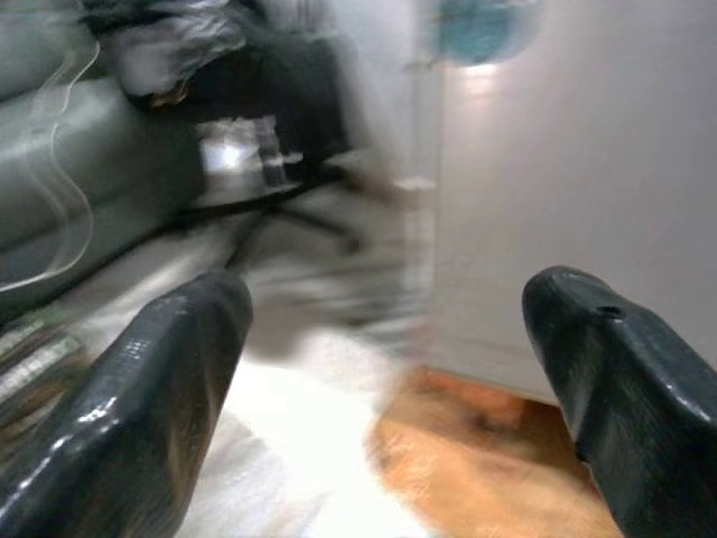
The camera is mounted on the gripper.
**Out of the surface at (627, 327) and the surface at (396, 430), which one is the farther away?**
the surface at (396, 430)

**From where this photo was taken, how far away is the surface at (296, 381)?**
94.9 centimetres

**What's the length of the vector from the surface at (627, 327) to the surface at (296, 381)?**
92.4 centimetres

